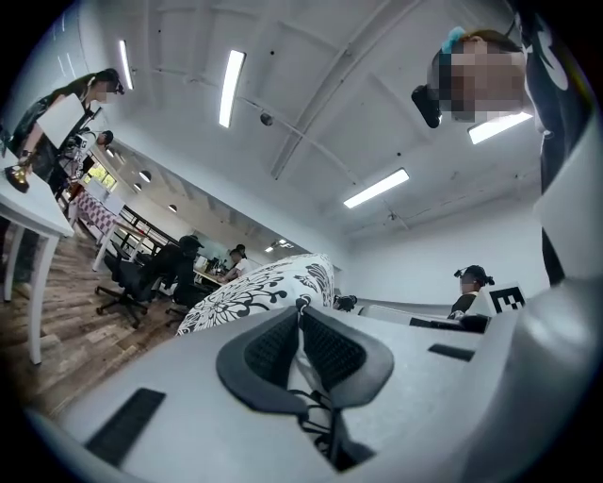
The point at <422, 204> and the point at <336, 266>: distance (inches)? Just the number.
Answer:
95.7
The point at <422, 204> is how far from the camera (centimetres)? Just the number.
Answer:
222.4
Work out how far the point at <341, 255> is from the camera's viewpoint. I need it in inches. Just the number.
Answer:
149.1
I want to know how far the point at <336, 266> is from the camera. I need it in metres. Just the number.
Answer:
3.632
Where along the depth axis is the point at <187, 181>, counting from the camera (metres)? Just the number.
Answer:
2.368
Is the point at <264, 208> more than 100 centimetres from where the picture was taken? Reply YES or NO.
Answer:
YES.
